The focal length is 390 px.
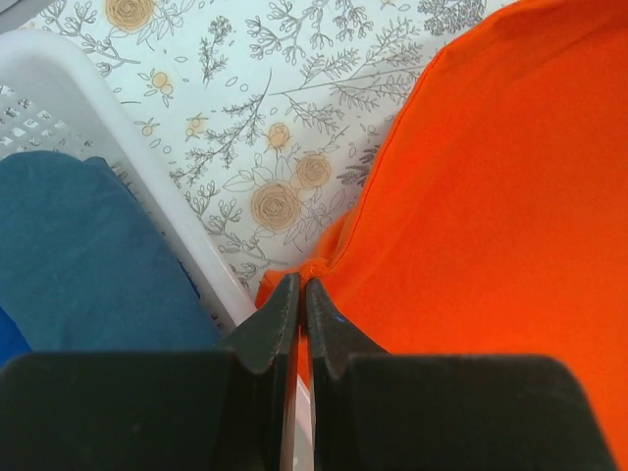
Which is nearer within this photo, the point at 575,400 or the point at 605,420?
the point at 575,400

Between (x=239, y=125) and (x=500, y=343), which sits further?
(x=239, y=125)

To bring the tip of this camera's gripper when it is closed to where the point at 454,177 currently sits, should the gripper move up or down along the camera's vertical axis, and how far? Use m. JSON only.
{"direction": "up", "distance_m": 0.059}

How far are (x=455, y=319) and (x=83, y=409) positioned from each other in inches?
9.62

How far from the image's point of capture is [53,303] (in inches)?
8.78

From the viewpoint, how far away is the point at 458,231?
0.810 ft

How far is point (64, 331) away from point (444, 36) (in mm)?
341

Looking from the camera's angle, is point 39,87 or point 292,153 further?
point 292,153

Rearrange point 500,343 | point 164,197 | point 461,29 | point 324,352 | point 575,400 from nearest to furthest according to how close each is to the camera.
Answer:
1. point 575,400
2. point 324,352
3. point 164,197
4. point 500,343
5. point 461,29

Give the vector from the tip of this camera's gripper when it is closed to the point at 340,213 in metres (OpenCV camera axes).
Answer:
(0.029, -0.038, 0.155)

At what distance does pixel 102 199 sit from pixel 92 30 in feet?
0.554

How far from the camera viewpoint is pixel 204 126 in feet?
1.012

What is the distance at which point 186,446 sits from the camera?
2.9 centimetres

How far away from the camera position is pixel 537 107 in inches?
10.45

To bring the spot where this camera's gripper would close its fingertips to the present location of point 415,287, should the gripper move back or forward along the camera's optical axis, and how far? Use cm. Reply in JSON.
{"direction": "forward", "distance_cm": 9.6}

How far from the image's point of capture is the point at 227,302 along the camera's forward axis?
0.665ft

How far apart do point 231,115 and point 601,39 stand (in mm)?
275

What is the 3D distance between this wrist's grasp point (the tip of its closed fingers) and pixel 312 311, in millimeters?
45

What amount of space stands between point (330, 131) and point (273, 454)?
0.271m

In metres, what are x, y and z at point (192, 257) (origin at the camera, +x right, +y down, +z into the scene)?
(-0.060, 0.010, 0.204)

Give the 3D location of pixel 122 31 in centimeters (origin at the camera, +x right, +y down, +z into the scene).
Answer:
(-15.1, -16.9, 31.1)

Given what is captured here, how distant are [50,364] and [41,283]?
232 millimetres

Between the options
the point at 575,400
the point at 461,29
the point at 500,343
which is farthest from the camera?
the point at 461,29

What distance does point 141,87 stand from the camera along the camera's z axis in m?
0.310

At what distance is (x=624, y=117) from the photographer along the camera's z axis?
25.8 centimetres

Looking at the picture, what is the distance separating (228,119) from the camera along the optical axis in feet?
1.010

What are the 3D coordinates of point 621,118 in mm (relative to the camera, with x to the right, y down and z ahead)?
(214, -82, 258)
